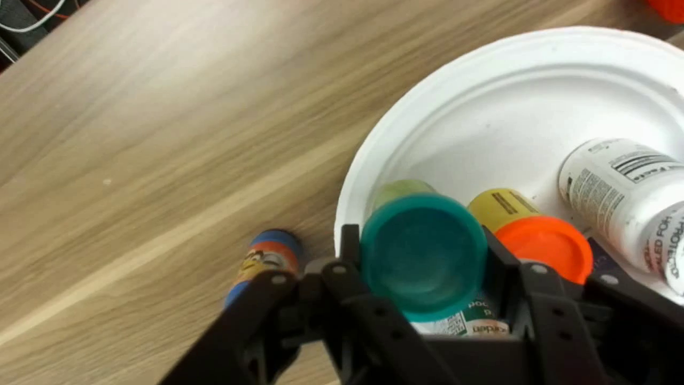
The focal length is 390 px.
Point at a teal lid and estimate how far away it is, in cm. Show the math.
Position in the image: (421, 256)
Edge pixels: (373, 211), (475, 296)
Apparent size = √((475 - 373)² + (296 - 211)²) = 133 px
Real size ≈ 5.1 cm
Depth = focal length · real size / apparent size = 390 · 5.1 / 133 = 15.0 cm
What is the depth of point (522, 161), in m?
0.218
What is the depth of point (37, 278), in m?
0.266
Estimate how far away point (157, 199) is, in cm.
23.7
